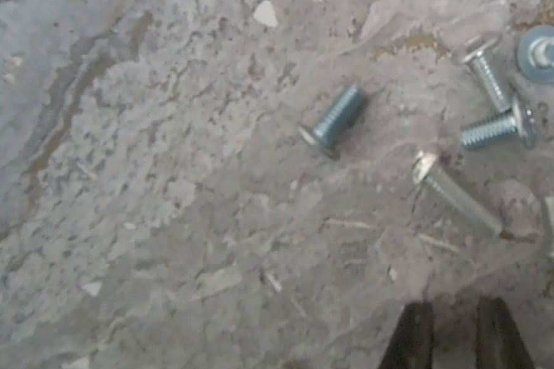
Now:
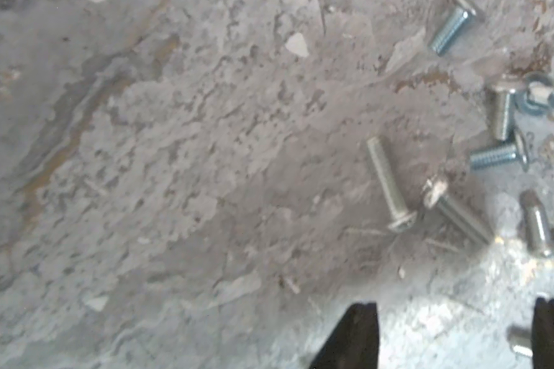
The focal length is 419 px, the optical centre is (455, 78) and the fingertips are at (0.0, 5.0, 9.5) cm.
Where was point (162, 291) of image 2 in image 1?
[148, 279]
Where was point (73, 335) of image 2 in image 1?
[73, 318]
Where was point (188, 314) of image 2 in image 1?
[173, 306]
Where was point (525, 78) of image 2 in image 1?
[529, 34]
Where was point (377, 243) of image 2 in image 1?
[362, 237]
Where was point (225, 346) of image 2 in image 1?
[209, 344]
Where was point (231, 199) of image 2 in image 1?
[208, 184]
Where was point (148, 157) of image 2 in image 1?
[129, 139]
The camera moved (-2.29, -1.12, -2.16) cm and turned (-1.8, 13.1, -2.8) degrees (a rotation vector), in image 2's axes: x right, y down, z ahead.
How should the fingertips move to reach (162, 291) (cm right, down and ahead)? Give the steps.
Same point in image 1: (148, 279)
Lens distortion: small
Corrected for the turn = (148, 279) rotated by (1.8, -13.1, 2.8) degrees = (-38, 287)
Parallax in x = -38 - 162 = -200 px
Pixels from centre = -38 - 455 = -493 px
Depth = (focal length * move right - pixels from centre * move ahead) / parallax = (419 * (-2.29) - (-493) * (-2.16)) / (-200) = (-959.51 - 1064.88) / (-200) = -2024.39 / (-200) = 10.1 cm
Right of the camera ≈ -7.1 cm
Down from the camera ≈ 4.8 cm
From the fingertips = (right, down, depth) - fingertips = (-7.1, 4.8, 10.1) - (0.0, 5.0, 9.5) = (-7.1, -0.2, 0.6) cm
Between the fingers? no
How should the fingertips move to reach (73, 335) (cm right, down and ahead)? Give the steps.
Same point in image 1: (73, 318)
Lens distortion: small
Corrected for the turn = (73, 318) rotated by (1.8, -13.1, 2.8) degrees = (-158, 343)
Parallax in x = -158 - 73 = -231 px
Pixels from centre = -158 - 455 = -613 px
Depth = (focal length * move right - pixels from centre * move ahead) / parallax = (419 * (-2.29) - (-613) * (-2.16)) / (-231) = (-959.51 - 1324.08) / (-231) = -2283.59 / (-231) = 9.9 cm
Right of the camera ≈ -9.0 cm
Down from the camera ≈ 5.7 cm
From the fingertips = (right, down, depth) - fingertips = (-9.0, 5.7, 9.9) - (0.0, 5.0, 9.5) = (-9.0, 0.7, 0.4) cm
Between the fingers? no
